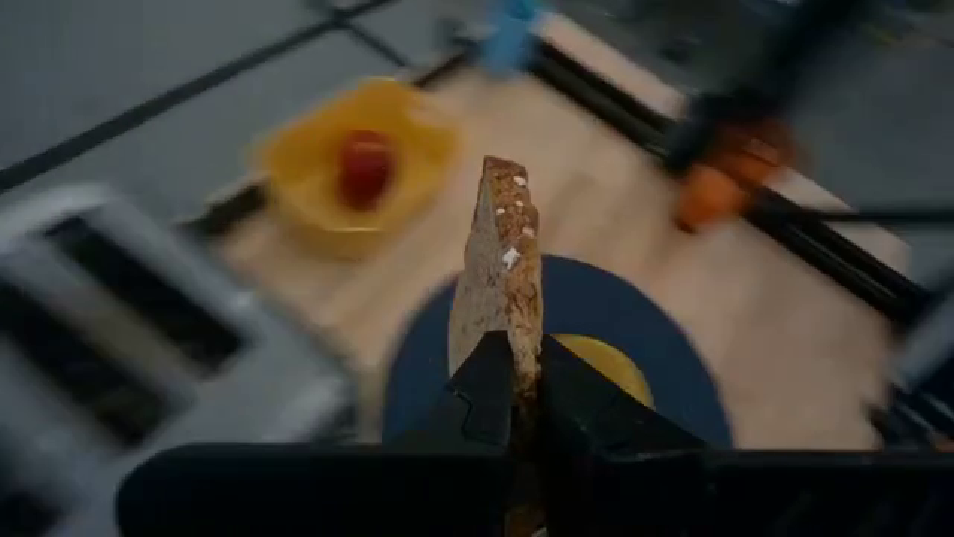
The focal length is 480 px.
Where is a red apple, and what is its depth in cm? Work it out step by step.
Position in the image: (365, 155)
Endpoints: (366, 130), (366, 209)
Size in the image = 209 - 130 = 79 px
Actual size: about 8.3 cm
Distance from the camera = focal length * actual size / size in the image = 480 * 8.3 / 79 = 50.4 cm
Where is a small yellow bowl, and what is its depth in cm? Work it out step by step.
Position in the image: (382, 106)
Endpoints: (288, 221), (431, 101)
Size in the image = sqrt((431 - 288)^2 + (221 - 101)^2) = 187 px
Actual size: about 21.4 cm
Distance from the camera = focal length * actual size / size in the image = 480 * 21.4 / 187 = 54.9 cm
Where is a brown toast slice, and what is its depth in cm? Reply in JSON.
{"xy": [498, 296], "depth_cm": 10.3}
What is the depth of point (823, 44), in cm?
53.9
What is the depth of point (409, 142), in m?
0.606
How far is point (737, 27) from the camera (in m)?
2.804
